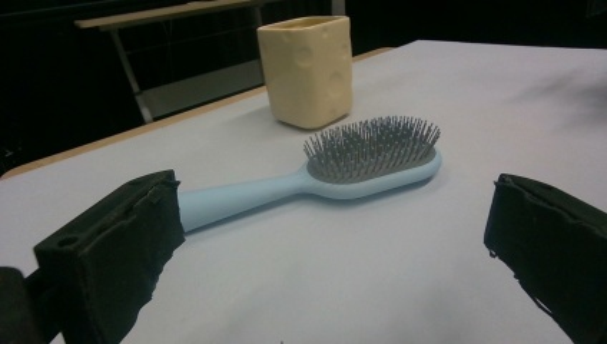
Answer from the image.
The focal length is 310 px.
pixel of the cup: (308, 69)
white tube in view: No.
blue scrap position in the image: No blue scrap visible.
camera-to-hairbrush @ (337, 166) distance: 0.239 metres.
